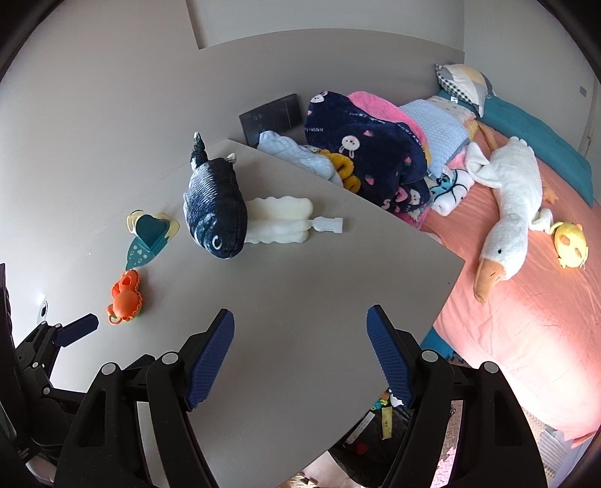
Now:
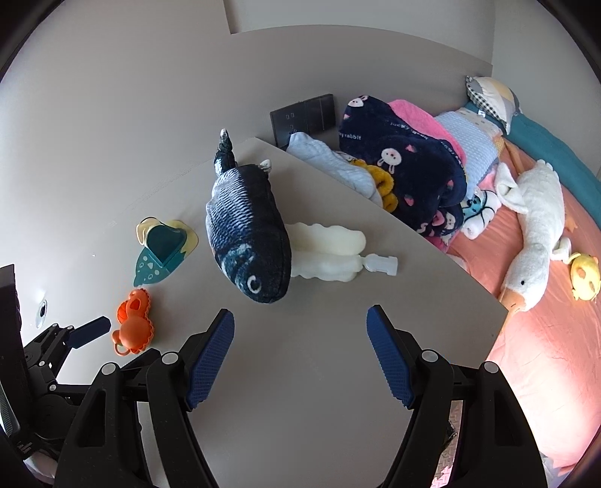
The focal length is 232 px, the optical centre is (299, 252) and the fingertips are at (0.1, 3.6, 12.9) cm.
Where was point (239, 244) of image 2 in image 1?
[206, 214]
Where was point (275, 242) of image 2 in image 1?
[232, 209]
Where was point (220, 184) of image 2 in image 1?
[194, 177]
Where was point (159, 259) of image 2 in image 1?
[147, 245]
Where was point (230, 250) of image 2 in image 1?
[199, 220]
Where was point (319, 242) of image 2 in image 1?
[273, 211]
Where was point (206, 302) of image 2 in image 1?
[185, 273]
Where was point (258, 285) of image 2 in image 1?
[219, 242]
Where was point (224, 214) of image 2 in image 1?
[196, 196]
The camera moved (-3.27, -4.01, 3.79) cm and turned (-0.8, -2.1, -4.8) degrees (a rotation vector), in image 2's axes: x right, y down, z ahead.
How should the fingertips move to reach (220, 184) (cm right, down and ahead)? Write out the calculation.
Match in image 1: (194, 177)
Lens distortion: too large to triangulate
Depth by eye ≈ 24.3 cm
Right of the camera ≈ -9.0 cm
Down from the camera ≈ -7.7 cm
Offset = (right, down, depth) - fingertips = (-9.0, -7.7, 24.3) - (0.1, 3.6, 12.9) = (-9.1, -11.3, 11.4) cm
Is that point where the fingertips would close? no
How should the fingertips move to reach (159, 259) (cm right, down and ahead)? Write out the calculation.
Match in image 1: (147, 245)
Lens distortion: too large to triangulate
Depth by eye ≈ 24.3 cm
Right of the camera ≈ -16.9 cm
Down from the camera ≈ 0.9 cm
Offset = (right, down, depth) - fingertips = (-16.9, 0.9, 24.3) - (0.1, 3.6, 12.9) = (-17.0, -2.7, 11.4) cm
Is that point where the fingertips would close? no
